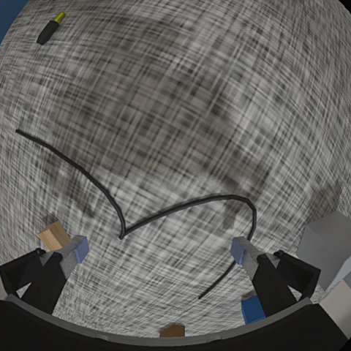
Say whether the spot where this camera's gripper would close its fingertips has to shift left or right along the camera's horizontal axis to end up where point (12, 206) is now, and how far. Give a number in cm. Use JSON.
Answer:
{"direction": "left", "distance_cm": 19.5}

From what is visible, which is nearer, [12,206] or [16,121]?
[16,121]

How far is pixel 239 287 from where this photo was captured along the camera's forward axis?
0.486 ft

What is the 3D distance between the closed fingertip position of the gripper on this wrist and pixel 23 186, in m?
0.158

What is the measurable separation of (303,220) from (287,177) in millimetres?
66

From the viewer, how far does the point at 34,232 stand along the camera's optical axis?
127 millimetres

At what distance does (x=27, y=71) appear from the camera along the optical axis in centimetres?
8.1

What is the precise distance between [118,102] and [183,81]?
49 mm

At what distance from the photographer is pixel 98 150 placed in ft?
0.348

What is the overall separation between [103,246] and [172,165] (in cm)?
10.2

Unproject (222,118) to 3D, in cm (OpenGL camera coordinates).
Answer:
(3.4, 4.0, -10.3)

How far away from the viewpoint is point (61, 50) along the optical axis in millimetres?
81

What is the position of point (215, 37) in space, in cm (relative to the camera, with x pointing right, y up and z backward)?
(3.5, 10.6, -8.6)

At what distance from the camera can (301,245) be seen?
13.2 cm

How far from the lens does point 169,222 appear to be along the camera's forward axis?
12.1 cm

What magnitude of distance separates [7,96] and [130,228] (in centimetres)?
20.6

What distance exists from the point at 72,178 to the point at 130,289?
5.58 inches

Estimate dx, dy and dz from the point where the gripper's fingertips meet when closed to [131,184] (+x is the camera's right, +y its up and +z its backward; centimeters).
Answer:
(-2.3, 4.6, -1.0)

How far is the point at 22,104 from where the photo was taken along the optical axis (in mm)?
91

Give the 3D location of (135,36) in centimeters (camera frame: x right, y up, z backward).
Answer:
(-2.7, 10.7, -8.4)

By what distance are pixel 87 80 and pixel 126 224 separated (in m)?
0.122

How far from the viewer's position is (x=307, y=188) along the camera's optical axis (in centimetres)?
11.8
